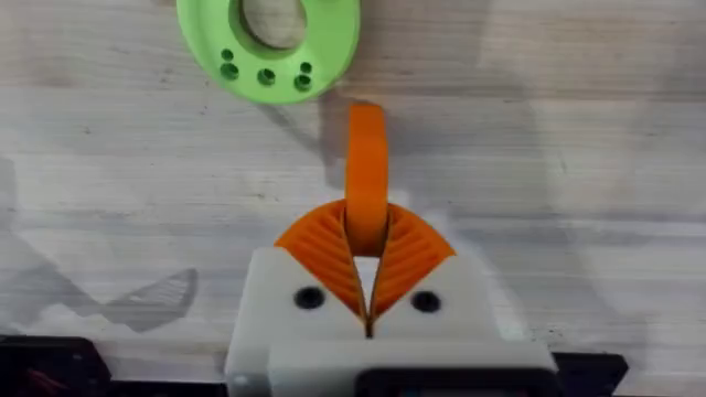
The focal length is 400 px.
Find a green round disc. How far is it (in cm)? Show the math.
Pixel: (266, 73)
Endpoints: (192, 51), (354, 51)
Span in pixels = 354 − 192 = 162 px
True span ≈ 8.3 cm
Depth = focal length × true span / span in pixels = 400 × 8.3 / 162 = 20.5 cm
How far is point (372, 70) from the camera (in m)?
0.229
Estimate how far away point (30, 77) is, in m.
0.235
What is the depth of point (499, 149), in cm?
25.6
